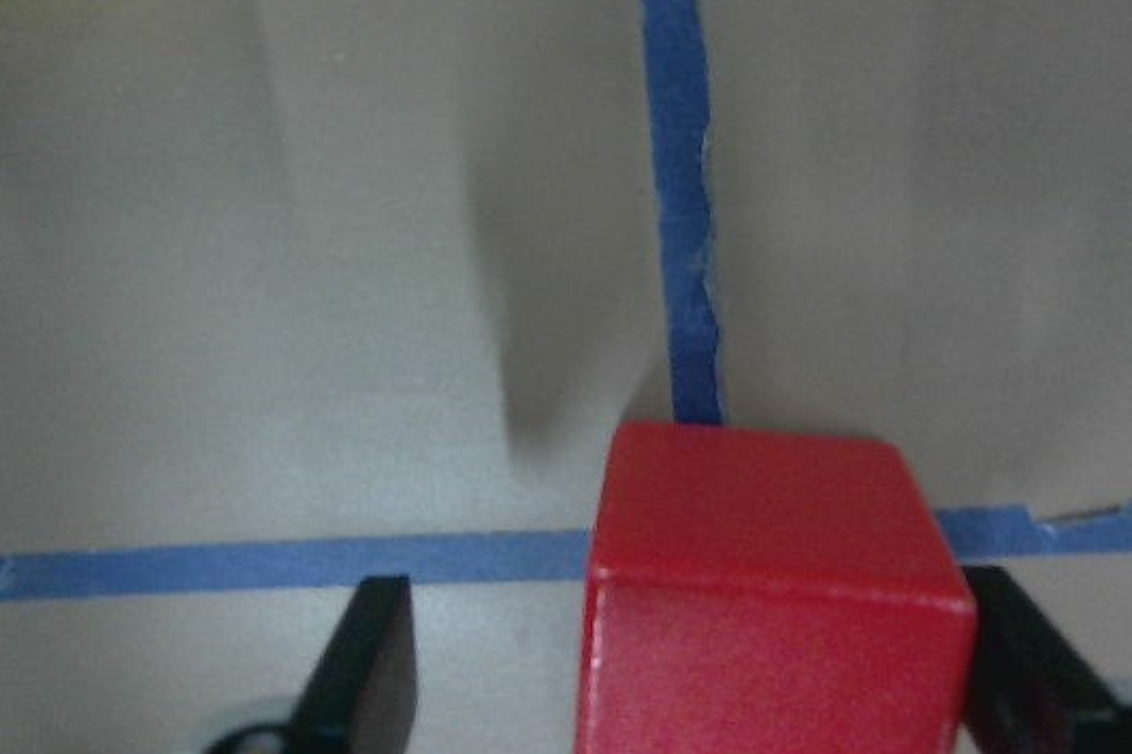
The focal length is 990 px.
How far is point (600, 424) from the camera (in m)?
0.173
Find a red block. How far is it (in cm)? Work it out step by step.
Pixel: (781, 605)
Edges: (589, 587), (974, 614)
Size in pixels = sqrt((974 - 589)^2 + (614 - 587)^2) = 386 px
Physical size ≈ 4.8 cm
Distance from the camera = focal length * physical size / size in pixels = 990 * 4.8 / 386 = 12.3 cm
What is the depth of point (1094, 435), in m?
0.166
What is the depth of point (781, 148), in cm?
16.1
